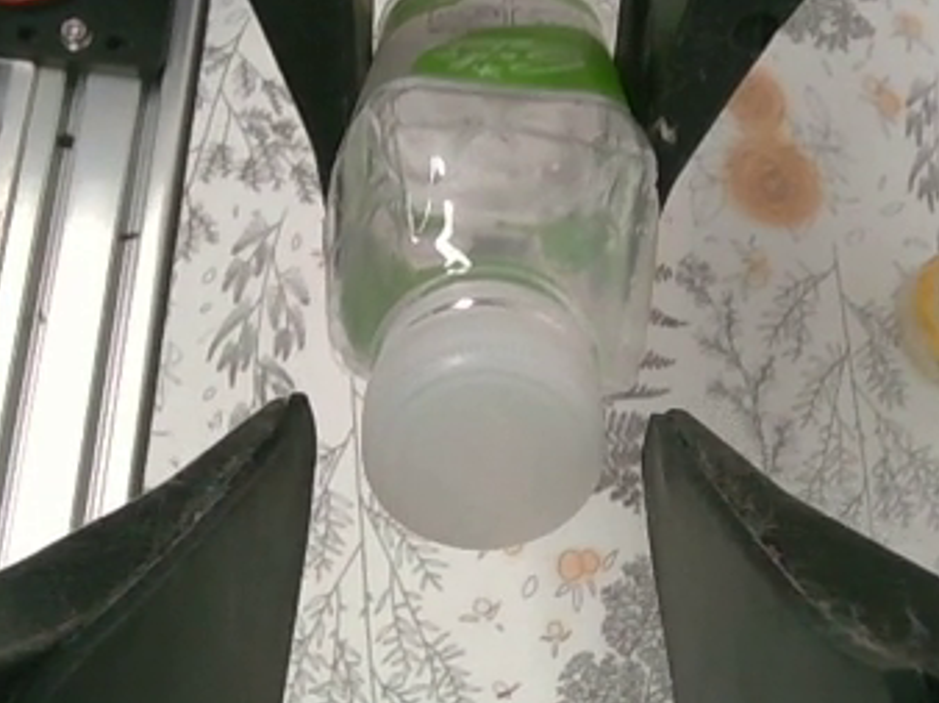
[request] Scanning the photo from top to bottom, do you reach the bottle at (493, 195) after the white cap at (479, 420)?
1: yes
2: no
[reply] 2
[request] If each object's y is its pixel distance from the top edge of the image, which is farther from zero, the bottle at (493, 195) or the white cap at (479, 420)?
1: the white cap
2: the bottle
[reply] 1
